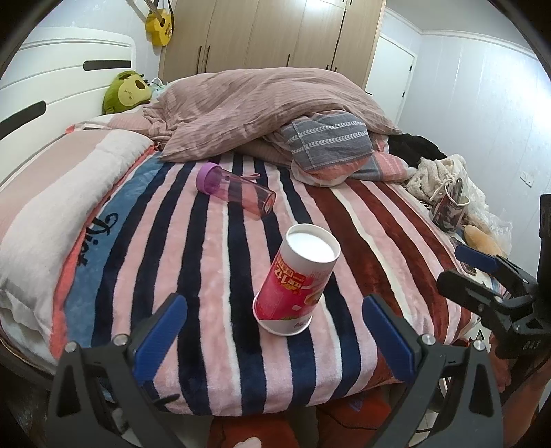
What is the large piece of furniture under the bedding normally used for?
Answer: Sleeping on
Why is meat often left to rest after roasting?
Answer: Resting lets the juices settle back through the meat so it stays moist when cut.
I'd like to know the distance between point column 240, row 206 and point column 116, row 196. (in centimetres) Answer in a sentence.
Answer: The distance is about 28.6 cm.
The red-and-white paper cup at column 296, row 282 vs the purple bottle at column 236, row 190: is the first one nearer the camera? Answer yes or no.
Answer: yes
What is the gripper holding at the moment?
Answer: Nothing
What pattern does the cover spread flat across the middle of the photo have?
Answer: Stripes
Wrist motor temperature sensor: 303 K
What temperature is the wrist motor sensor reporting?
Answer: The wrist motor sensor reports 303 K.
